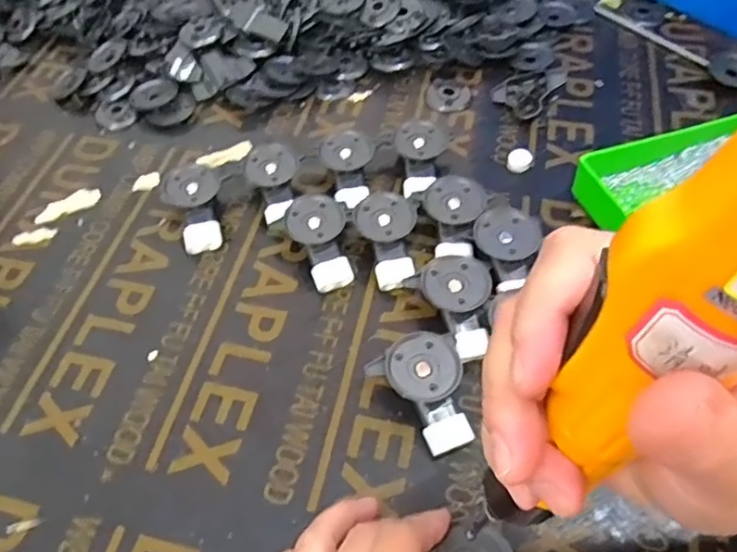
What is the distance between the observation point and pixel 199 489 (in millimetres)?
341

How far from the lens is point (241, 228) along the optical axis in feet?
1.502

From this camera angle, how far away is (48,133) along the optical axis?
529mm

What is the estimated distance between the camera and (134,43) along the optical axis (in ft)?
1.854

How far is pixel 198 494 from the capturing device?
1.113 ft

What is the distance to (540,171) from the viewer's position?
492mm

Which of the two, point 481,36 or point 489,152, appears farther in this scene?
point 481,36

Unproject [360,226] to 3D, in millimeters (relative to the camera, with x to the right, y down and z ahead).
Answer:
(-6, -34, 424)

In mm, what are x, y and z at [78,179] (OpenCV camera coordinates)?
(-241, -81, 495)

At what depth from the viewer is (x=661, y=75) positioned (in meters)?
0.565

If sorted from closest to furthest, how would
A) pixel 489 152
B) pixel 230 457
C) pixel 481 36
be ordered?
pixel 230 457
pixel 489 152
pixel 481 36

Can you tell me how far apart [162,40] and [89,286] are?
0.270m

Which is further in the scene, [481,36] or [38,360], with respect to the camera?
[481,36]

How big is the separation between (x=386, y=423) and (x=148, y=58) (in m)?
0.414

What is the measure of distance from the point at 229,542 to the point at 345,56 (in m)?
0.431

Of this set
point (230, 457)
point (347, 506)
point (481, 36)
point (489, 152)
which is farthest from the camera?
point (481, 36)

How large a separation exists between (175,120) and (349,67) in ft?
0.548

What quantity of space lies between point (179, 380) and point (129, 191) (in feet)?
0.608

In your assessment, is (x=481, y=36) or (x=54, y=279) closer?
(x=54, y=279)

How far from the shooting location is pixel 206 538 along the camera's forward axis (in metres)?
0.325

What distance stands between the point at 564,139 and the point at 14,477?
1.524 feet

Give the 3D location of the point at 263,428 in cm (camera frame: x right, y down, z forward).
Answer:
(-6.3, 9.2, 36.3)

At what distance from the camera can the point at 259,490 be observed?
1.122ft
